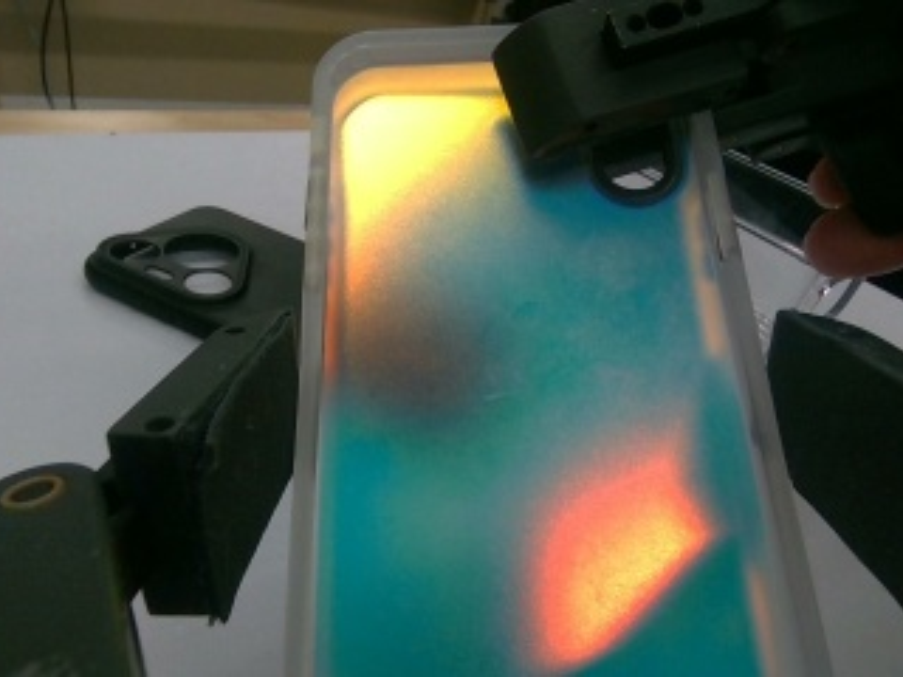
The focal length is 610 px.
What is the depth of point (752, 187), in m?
0.332
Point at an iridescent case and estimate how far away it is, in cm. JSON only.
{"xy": [546, 528], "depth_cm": 7.8}
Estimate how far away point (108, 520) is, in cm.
6.1
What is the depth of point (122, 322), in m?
0.228
